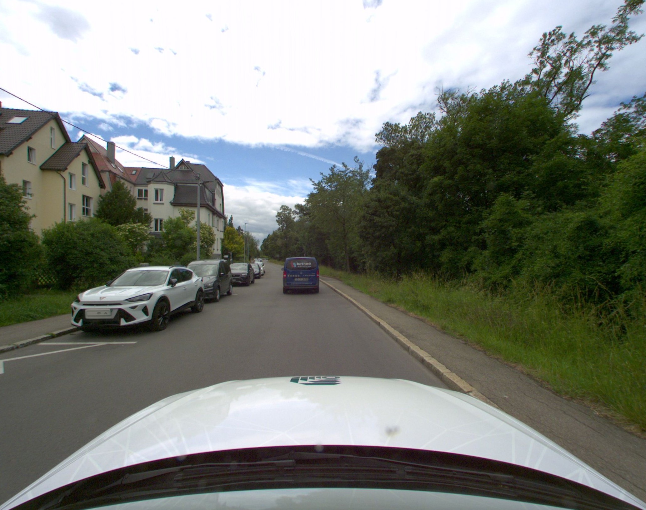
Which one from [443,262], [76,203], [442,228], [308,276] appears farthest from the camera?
[76,203]

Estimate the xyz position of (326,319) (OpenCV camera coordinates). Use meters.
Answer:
(0.07, 1.54, 7.28)

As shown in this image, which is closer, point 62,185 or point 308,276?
point 308,276

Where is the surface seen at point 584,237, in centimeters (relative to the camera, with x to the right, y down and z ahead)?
(687, -44, 828)

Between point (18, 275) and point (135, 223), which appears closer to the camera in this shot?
point (18, 275)

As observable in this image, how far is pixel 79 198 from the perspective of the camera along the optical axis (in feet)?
93.2

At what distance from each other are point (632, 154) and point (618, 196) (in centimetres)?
171

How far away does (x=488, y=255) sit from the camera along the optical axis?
1324 cm

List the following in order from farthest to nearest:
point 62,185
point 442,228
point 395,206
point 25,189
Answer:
point 62,185 → point 395,206 → point 442,228 → point 25,189

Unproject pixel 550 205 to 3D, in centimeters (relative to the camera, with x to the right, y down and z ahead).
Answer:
(1016, -218, 1403)

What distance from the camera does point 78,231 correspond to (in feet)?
41.1

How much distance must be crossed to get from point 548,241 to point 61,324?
11.6m

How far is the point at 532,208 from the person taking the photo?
14.3 meters

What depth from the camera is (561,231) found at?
884cm

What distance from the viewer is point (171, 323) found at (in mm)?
6261

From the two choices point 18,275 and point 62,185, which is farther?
point 62,185

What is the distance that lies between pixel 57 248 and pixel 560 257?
18.4 metres

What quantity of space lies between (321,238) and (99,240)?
58839 mm

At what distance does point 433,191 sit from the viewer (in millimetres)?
18343

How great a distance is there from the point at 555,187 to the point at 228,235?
66.6 m

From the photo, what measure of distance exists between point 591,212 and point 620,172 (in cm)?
248

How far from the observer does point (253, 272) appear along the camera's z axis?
23.7 m

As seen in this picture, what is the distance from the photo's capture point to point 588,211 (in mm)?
8157
